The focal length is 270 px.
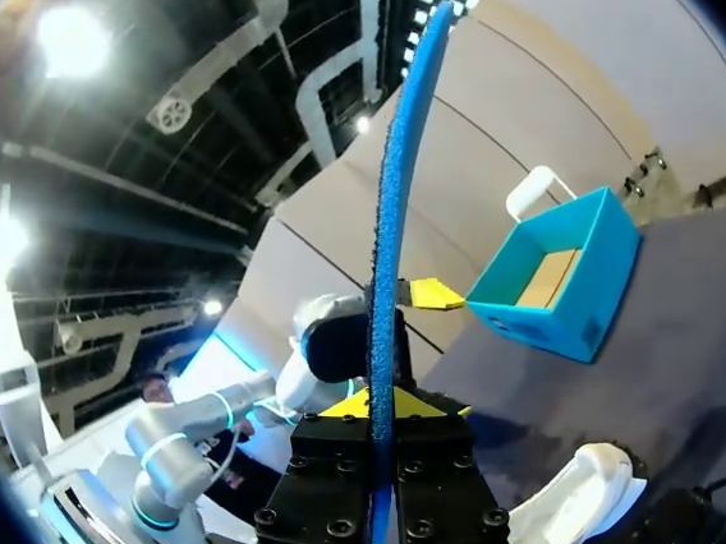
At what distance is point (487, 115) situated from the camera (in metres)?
1.556

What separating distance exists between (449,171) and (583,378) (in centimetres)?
171.1

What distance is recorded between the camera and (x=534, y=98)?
136.2 cm

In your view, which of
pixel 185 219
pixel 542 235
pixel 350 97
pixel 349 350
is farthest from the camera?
pixel 350 97

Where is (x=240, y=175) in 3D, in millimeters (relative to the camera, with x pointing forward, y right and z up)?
(4833, -2493, 1975)

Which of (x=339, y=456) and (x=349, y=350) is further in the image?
(x=349, y=350)

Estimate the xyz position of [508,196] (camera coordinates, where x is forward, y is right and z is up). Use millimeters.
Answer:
(1680, 1026, 565)

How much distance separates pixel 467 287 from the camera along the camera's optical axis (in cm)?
177.4

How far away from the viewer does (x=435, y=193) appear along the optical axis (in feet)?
5.905

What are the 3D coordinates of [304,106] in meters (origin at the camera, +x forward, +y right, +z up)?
(4.558, -1.208, 3.303)

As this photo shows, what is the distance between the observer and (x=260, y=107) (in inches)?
150.44

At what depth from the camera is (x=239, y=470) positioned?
0.941m

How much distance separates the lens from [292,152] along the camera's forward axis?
548.7cm

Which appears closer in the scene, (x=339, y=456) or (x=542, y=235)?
(x=339, y=456)

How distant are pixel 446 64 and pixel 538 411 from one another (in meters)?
2.150

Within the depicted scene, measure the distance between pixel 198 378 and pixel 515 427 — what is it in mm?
2196

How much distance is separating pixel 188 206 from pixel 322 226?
3.822 metres

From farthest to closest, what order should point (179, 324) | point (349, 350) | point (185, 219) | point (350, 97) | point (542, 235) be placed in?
point (179, 324)
point (350, 97)
point (185, 219)
point (542, 235)
point (349, 350)

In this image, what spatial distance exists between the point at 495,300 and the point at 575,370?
0.356 meters

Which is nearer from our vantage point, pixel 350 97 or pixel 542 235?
pixel 542 235

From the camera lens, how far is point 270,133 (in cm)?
461.3

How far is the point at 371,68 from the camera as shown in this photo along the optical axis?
471.7cm

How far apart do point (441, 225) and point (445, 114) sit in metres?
0.844
